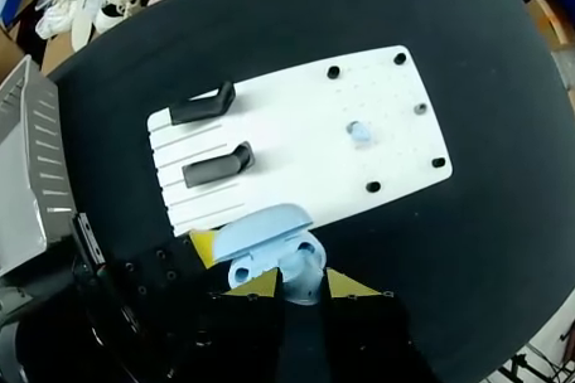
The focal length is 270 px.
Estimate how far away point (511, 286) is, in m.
0.270
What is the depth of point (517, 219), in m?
0.276
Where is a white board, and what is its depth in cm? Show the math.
Pixel: (310, 124)
Endpoints: (274, 71), (320, 226)
Size in the image = √((320 - 274)² + (226 - 71)²) = 162 px
Real size ≈ 16.1 cm
Distance from the camera = focal length · real size / size in the image = 270 · 16.1 / 162 = 26.8 cm
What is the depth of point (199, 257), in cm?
12.0
